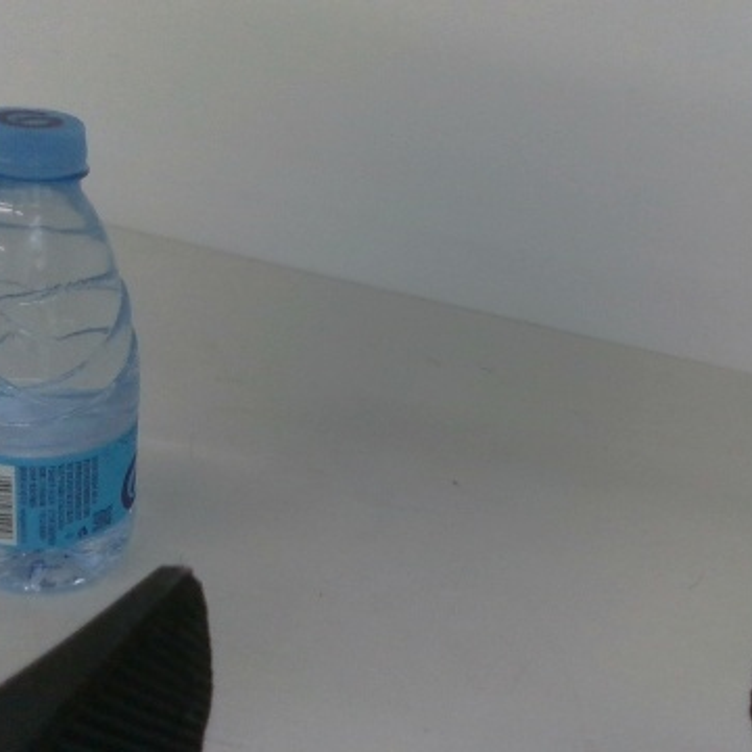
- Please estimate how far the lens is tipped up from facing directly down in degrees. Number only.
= 61
